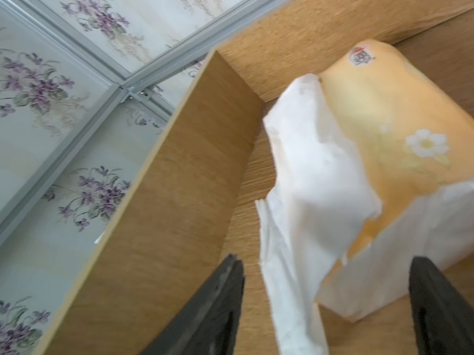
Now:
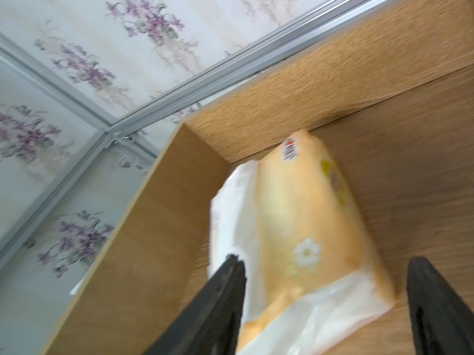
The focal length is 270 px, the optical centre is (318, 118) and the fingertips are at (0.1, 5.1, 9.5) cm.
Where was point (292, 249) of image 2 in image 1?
[402, 142]
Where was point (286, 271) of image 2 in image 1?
[401, 164]
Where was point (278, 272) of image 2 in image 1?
[388, 166]
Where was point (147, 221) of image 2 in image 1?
[185, 148]
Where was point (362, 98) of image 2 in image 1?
[431, 14]
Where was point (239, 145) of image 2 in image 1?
[277, 80]
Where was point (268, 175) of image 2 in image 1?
[337, 83]
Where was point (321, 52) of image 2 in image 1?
out of view
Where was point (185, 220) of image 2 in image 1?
[224, 153]
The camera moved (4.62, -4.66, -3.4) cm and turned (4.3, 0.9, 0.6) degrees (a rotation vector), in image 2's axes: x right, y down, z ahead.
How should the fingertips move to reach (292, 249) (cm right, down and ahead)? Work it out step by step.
In image 1: (402, 142)
Lens distortion: small
Corrected for the turn = (402, 142) rotated by (-4.3, -0.9, -0.6) degrees = (398, 162)
Shift in x = 398 - 292 = 106 px
Pixels from centre = 398 - 318 = 80 px
Depth = (focal length * move right - pixels from centre * move ahead) / shift = (270 * 4.62 - 80 * (-3.4)) / 106 = (1247.4 - (-272)) / 106 = 1519.4 / 106 = 14.3 cm
Right of the camera ≈ -1.4 cm
Down from the camera ≈ 6.5 cm
Offset = (right, down, depth) - fingertips = (-1.4, 6.5, 14.3) - (0.1, 5.1, 9.5) = (-1.5, 1.4, 4.8) cm
Between the fingers? no
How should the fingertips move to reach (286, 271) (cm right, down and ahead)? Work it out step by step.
In image 1: (401, 164)
Lens distortion: small
Corrected for the turn = (401, 164) rotated by (-4.3, -0.9, -0.6) degrees = (398, 184)
Shift in x = 398 - 286 = 112 px
Pixels from centre = 398 - 318 = 80 px
Depth = (focal length * move right - pixels from centre * move ahead) / shift = (270 * 4.62 - 80 * (-3.4)) / 112 = (1247.4 - (-272)) / 112 = 1519.4 / 112 = 13.6 cm
Right of the camera ≈ -1.6 cm
Down from the camera ≈ 7.2 cm
Offset = (right, down, depth) - fingertips = (-1.6, 7.2, 13.6) - (0.1, 5.1, 9.5) = (-1.7, 2.1, 4.1) cm
Between the fingers? no
